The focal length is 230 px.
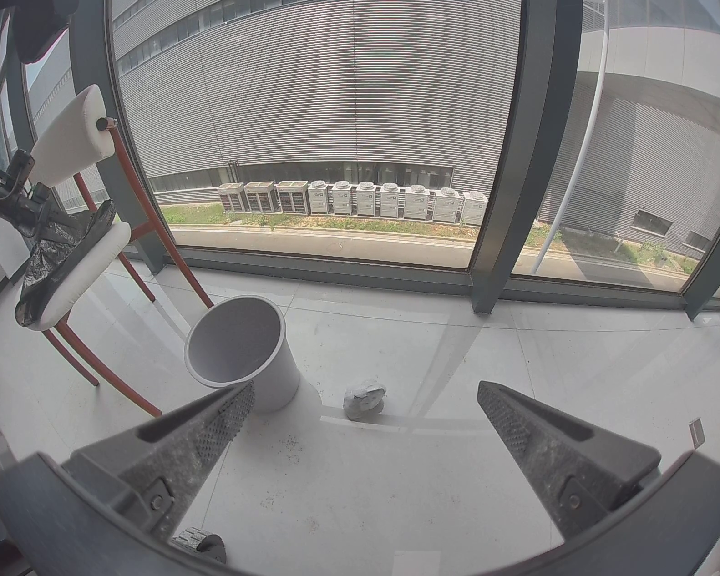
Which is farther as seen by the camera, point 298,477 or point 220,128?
point 220,128

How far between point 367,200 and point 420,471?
29.25 inches

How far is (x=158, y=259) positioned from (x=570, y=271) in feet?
6.169

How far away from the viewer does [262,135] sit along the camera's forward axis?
60.0 centimetres

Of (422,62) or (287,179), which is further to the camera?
(287,179)

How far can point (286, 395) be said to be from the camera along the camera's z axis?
53.6cm

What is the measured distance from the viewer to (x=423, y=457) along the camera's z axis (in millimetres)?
471

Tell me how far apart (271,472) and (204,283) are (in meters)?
0.786

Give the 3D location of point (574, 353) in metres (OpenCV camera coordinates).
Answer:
(0.715, 0.234, 0.603)

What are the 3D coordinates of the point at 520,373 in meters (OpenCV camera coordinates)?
(0.470, 0.258, 0.591)

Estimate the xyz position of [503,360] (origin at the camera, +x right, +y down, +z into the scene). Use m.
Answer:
(0.428, 0.222, 0.626)

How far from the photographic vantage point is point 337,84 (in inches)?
18.69

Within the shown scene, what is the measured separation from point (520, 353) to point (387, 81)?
85.4 centimetres

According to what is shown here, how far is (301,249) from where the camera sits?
2.958ft

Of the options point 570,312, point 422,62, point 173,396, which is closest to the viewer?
point 422,62

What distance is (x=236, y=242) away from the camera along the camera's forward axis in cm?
93.7

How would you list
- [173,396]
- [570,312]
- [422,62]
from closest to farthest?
[422,62] < [173,396] < [570,312]

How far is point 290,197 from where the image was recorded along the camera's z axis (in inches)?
29.24

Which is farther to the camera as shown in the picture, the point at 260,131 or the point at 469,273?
the point at 469,273

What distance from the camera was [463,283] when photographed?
781mm

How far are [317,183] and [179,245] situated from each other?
0.873 meters

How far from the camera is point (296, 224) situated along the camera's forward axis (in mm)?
821

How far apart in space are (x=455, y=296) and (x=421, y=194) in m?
0.385
